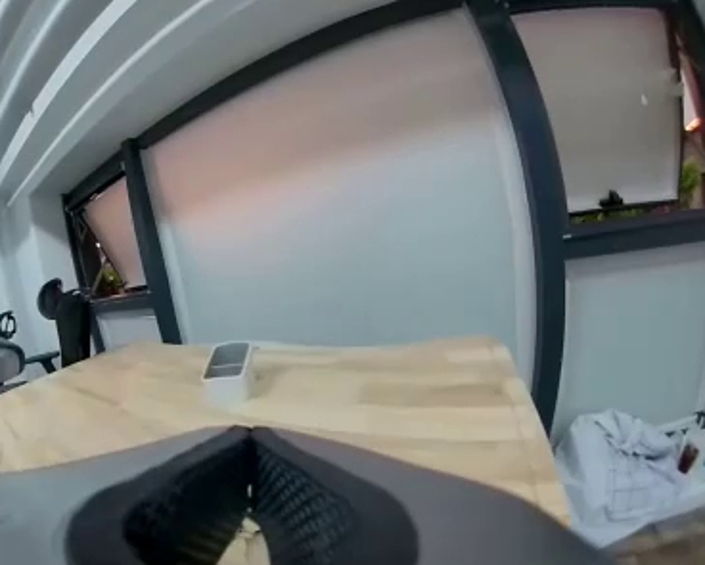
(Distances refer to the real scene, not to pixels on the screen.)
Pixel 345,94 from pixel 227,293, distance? approximately 40.8 inches
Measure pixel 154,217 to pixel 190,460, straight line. approximately 66.2 inches
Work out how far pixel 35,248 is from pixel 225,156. approximately 66.5 inches
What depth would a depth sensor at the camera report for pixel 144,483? approximately 1.9 inches
